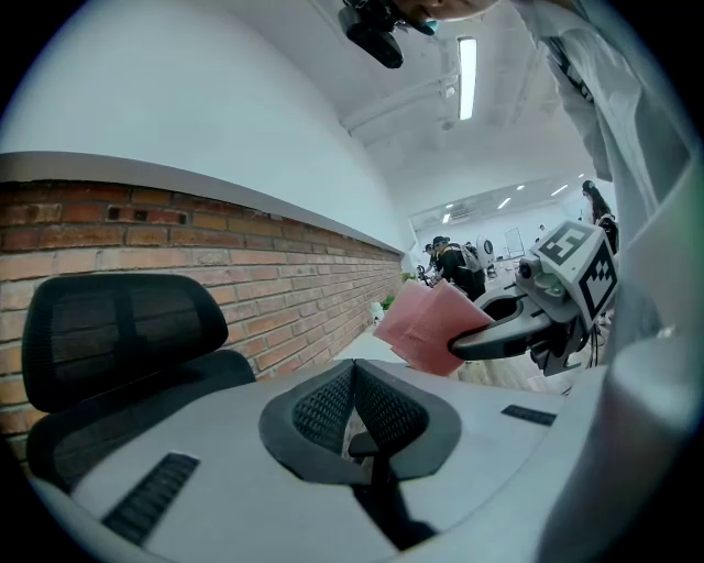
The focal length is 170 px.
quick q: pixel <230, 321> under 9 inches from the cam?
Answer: no
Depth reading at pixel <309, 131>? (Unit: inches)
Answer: 33.0 inches
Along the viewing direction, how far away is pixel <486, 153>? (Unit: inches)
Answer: 94.4 inches
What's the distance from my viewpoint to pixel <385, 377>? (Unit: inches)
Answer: 3.2 inches
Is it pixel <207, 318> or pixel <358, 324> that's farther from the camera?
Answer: pixel <358, 324>
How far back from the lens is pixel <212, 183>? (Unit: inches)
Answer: 13.3 inches
